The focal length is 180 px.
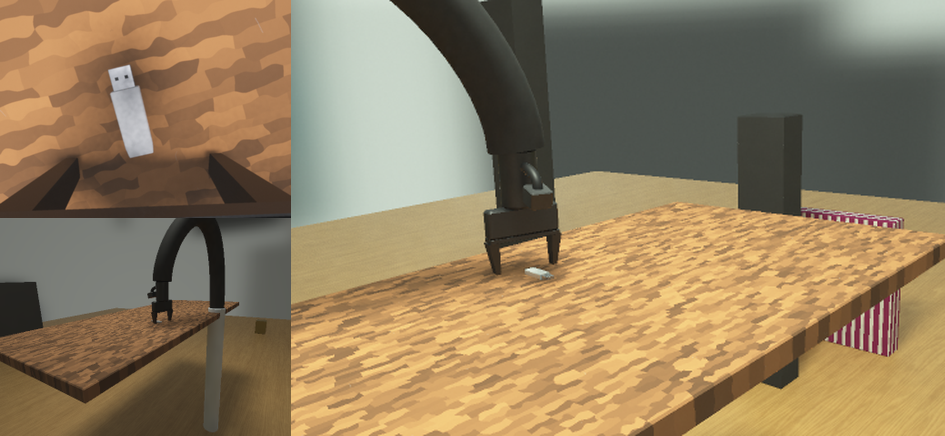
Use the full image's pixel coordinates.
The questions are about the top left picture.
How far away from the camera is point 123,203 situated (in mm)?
120

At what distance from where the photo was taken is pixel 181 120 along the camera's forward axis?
108mm

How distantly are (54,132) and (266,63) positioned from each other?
130mm

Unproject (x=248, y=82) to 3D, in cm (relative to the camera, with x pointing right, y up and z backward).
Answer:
(5.9, 1.5, -10.4)

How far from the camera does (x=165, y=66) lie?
0.329ft

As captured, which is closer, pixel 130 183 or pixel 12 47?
pixel 12 47

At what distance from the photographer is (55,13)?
0.305ft

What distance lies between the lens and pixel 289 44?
0.099m

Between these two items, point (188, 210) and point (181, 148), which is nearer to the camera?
point (188, 210)

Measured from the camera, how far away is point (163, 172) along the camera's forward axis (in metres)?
0.116

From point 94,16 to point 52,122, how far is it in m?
0.064

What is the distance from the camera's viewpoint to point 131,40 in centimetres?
9.7

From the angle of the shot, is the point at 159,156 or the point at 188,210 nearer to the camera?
the point at 188,210

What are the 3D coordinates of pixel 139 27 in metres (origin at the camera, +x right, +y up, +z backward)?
(-0.003, 0.043, -0.095)

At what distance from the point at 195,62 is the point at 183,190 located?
8.2cm

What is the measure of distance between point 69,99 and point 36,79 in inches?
0.81

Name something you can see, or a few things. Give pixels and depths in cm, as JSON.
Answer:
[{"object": "plug", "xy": [130, 112], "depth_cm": 9.8}]

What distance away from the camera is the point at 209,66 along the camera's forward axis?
10.1 centimetres
